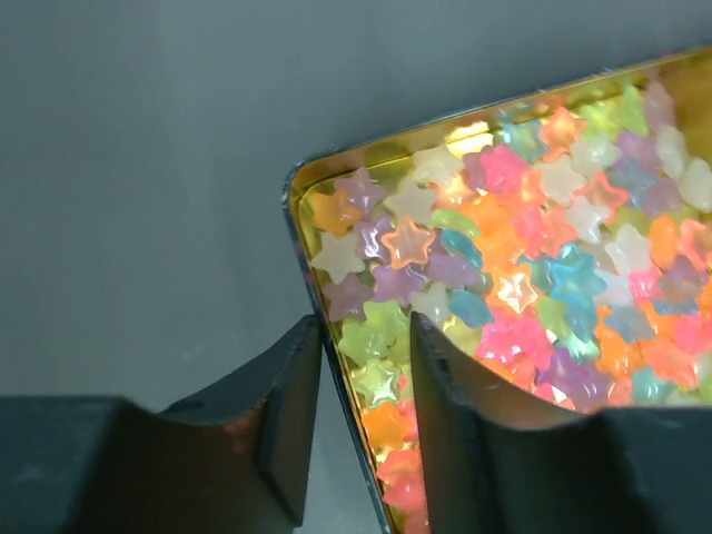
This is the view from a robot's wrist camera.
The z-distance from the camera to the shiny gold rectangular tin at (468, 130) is 173 mm.
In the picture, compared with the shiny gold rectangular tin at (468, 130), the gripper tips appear lower.
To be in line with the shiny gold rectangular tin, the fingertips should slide 41 mm right.
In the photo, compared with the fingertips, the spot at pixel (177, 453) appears lower.
